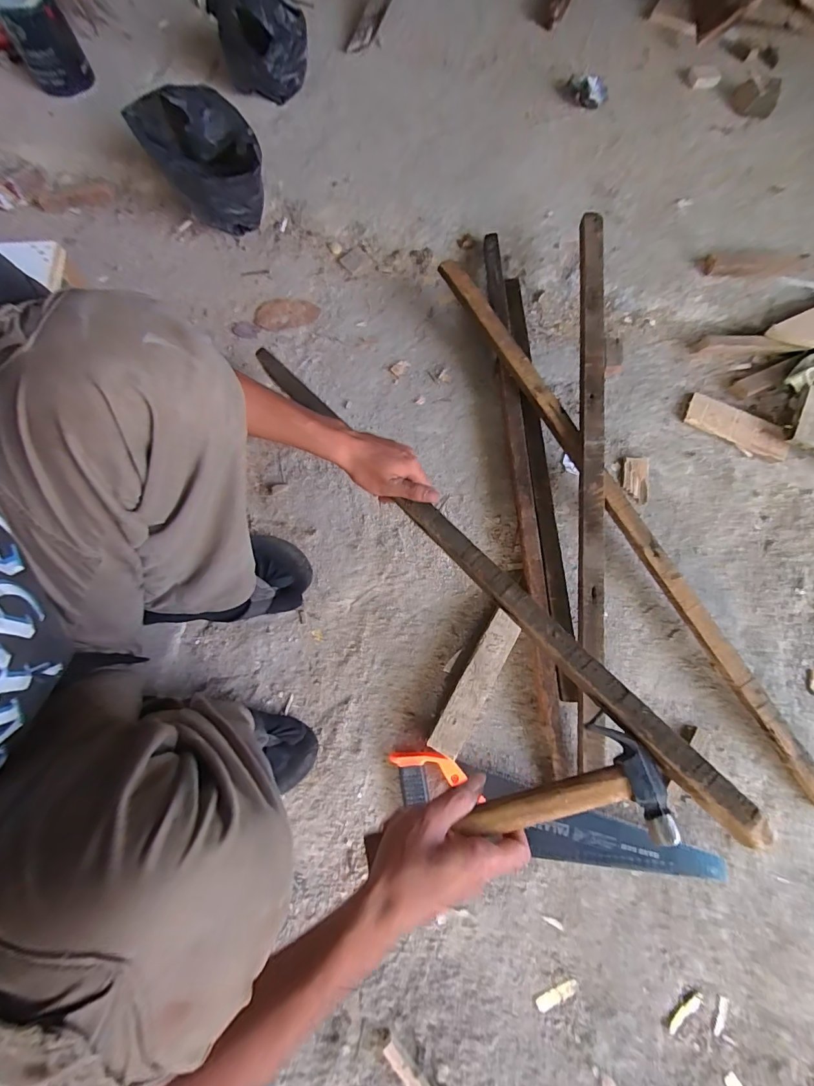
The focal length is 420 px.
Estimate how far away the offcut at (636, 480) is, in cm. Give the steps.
Edges: (640, 456), (638, 505)
Physical size ≈ 8.1 cm
Size in the image = √((640 - 638)² + (505 - 456)²) = 49 px
Distance from the camera = focal length × physical size / size in the image = 420 × 8.1 / 49 = 69.4 cm
